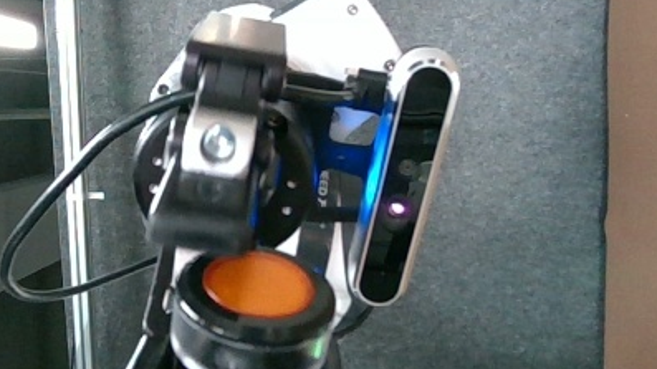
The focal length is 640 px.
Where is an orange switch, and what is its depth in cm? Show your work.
Position in the image: (249, 306)
Endpoints: (202, 285), (315, 285)
Size in the image = 315 − 202 = 113 px
Actual size ≈ 2.5 cm
Distance from the camera = focal length × actual size ÷ size in the image = 640 × 2.5 ÷ 113 = 14.2 cm
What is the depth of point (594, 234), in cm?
136.1
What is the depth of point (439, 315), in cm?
145.1
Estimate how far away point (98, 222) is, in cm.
155.4
